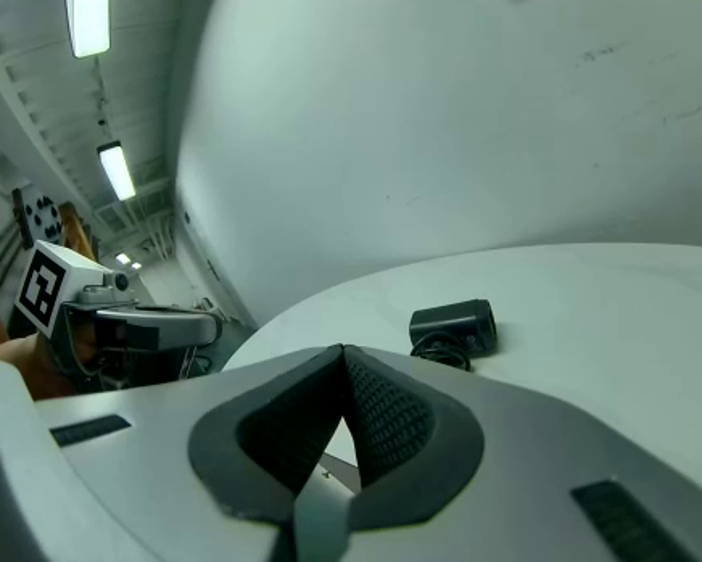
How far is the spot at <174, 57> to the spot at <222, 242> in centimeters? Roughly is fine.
165

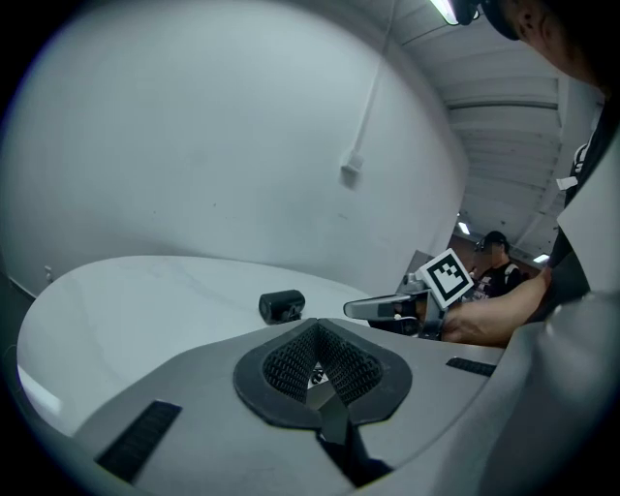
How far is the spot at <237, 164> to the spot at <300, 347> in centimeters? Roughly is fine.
62

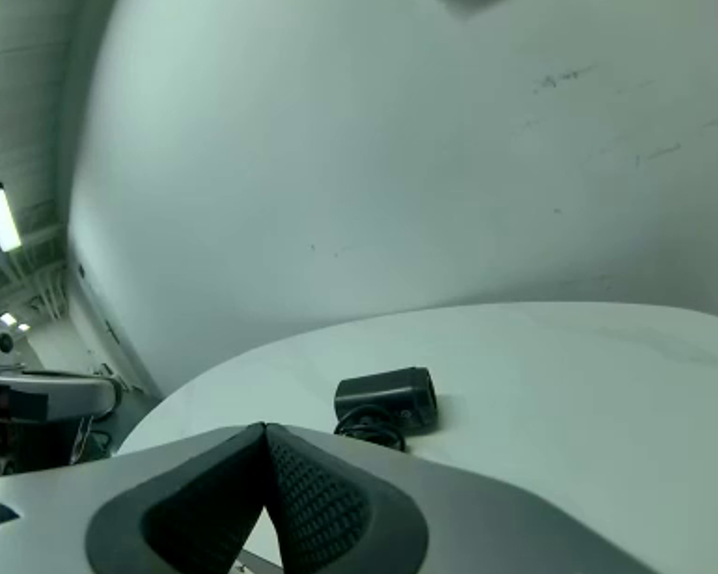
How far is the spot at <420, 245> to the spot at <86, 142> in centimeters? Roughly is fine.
186

